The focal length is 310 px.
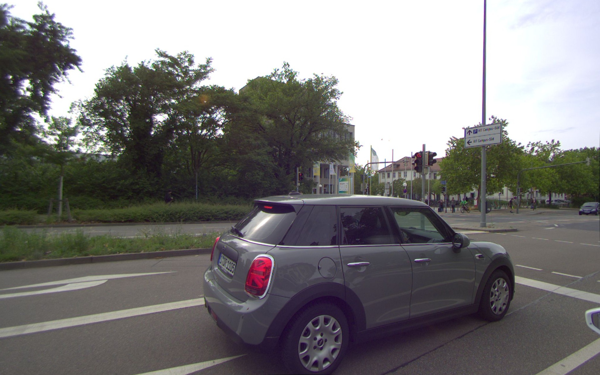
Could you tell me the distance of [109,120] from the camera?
71.0 feet

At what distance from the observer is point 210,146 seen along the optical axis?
22.9m

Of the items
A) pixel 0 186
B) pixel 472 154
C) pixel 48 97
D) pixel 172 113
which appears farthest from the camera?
pixel 472 154

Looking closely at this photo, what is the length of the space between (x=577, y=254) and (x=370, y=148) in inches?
1754

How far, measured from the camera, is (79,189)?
2105cm

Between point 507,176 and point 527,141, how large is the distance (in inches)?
254

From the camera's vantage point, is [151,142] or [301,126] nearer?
[151,142]

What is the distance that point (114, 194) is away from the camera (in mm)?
22058

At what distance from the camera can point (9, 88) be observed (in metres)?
19.7

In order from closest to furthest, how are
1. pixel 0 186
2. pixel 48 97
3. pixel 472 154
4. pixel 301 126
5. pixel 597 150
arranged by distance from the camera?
pixel 0 186, pixel 48 97, pixel 301 126, pixel 472 154, pixel 597 150

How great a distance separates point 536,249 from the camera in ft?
27.4

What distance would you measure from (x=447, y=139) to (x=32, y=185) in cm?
4719

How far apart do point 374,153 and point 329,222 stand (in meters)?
49.0

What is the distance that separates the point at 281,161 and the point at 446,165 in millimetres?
23986

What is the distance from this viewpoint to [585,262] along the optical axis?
22.1ft

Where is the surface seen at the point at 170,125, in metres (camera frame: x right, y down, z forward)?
(-10.63, -4.97, 24.77)

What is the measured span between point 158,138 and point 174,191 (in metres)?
4.13

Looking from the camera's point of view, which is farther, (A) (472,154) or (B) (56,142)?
(A) (472,154)

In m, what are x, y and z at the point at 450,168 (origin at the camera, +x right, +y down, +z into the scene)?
(20.29, -2.78, 42.06)

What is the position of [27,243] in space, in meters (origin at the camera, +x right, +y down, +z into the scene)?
(-5.26, 0.99, 5.91)

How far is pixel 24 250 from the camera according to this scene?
5967 millimetres

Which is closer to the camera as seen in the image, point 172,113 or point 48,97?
point 48,97

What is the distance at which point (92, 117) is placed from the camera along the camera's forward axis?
69.4 ft
